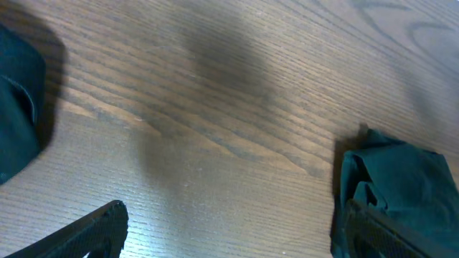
How far ahead of your fingertips is the dark cloth at [21, 60], counting only the way the gripper faces? Use a full sentence. Answer: Measured along the approach axis, the fingertips are short of the dark cloth at [21, 60] by 9.4 centimeters.
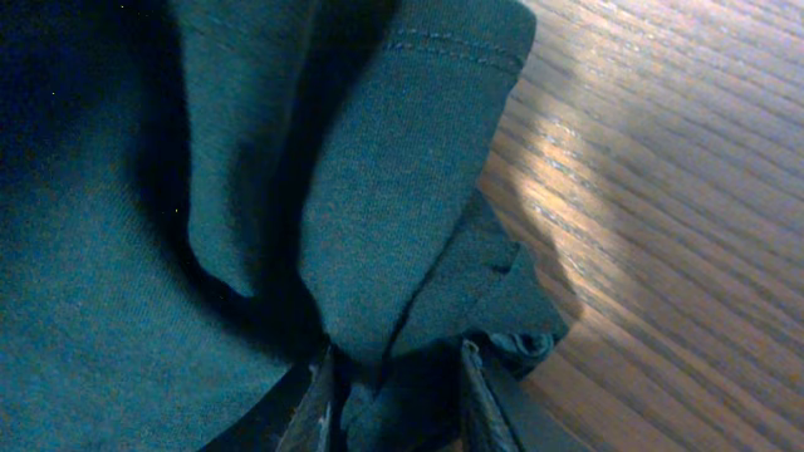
How far ahead of your fingertips is the cloth at [246, 221], counting only the way the gripper faces? Use a full sentence. Answer: Measured along the approach axis, the fingertips are short of the cloth at [246, 221] by 1.9 centimeters.
